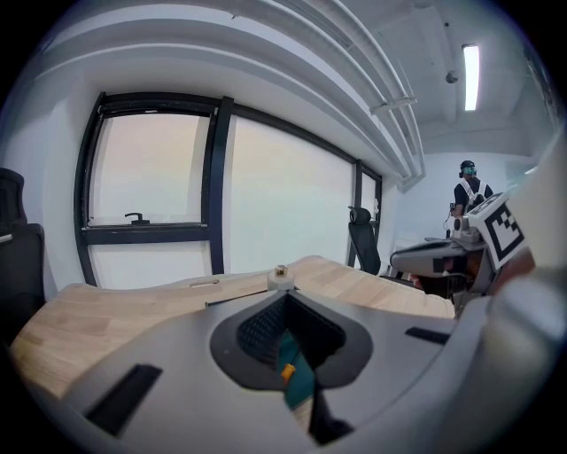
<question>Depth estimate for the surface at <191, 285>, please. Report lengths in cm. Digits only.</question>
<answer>42.6</answer>
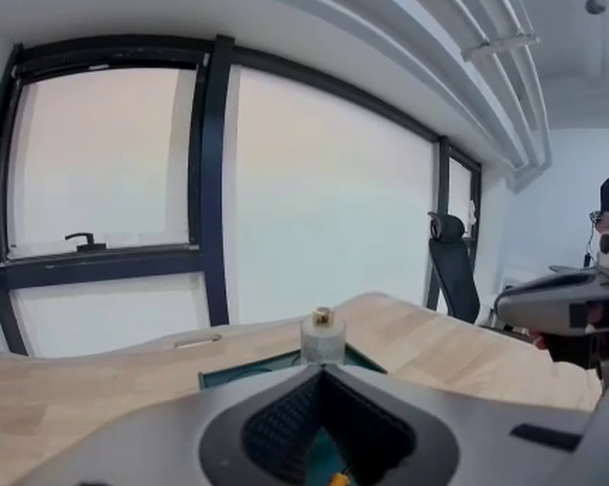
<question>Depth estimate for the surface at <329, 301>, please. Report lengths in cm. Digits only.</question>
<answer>113.8</answer>
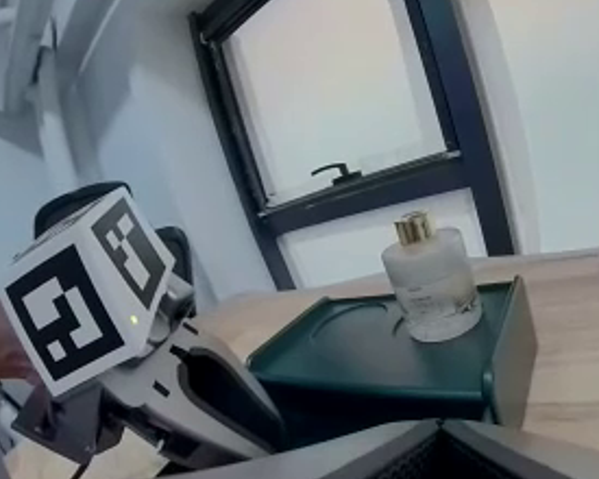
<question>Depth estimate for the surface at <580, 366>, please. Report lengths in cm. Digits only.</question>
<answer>19.2</answer>
